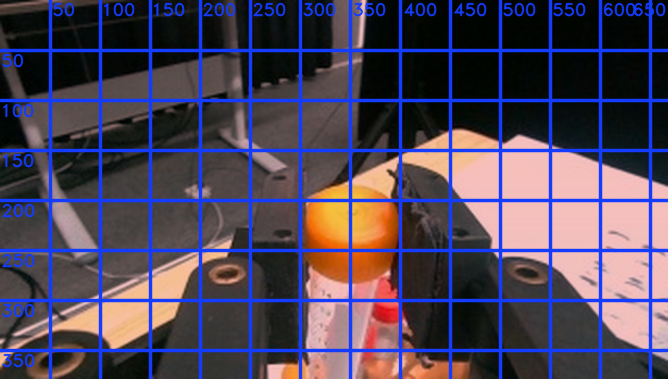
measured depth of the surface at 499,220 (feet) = 1.6
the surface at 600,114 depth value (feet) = 3.6
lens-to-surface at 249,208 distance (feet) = 5.0
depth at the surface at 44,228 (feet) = 4.6
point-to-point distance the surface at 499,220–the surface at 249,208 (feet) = 3.8
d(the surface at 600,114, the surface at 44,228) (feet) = 5.4
